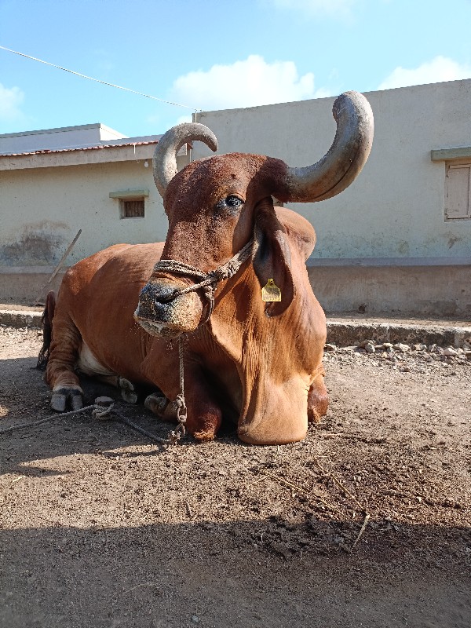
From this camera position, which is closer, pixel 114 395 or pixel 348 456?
pixel 348 456

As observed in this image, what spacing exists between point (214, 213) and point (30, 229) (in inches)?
441

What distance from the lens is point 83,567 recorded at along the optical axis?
2137 mm

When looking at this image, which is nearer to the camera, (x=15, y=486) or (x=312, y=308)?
(x=15, y=486)

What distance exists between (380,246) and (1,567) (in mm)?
9491

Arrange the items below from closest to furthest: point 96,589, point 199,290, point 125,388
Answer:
point 96,589, point 199,290, point 125,388

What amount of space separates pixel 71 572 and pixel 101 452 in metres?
1.24

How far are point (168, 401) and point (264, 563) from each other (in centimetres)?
177

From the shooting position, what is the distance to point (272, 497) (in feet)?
8.86

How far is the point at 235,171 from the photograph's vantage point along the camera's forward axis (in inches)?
115

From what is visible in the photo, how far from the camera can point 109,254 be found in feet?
16.6

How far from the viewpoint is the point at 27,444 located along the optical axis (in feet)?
11.4

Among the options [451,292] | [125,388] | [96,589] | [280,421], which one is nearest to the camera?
[96,589]

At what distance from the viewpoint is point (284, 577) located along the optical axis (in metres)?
2.09

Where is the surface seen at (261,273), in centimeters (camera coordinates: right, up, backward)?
(14, 22, -309)

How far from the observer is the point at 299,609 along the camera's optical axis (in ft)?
6.24

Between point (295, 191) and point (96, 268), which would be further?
point (96, 268)

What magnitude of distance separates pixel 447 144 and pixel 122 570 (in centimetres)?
979

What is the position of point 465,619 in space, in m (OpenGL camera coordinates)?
(0.74, -0.99, -1.86)

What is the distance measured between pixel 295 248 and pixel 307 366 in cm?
76

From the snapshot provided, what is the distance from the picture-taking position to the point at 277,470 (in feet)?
9.80

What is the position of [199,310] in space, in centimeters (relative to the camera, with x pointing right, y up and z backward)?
(-17, 2, -275)

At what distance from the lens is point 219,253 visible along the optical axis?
284 cm
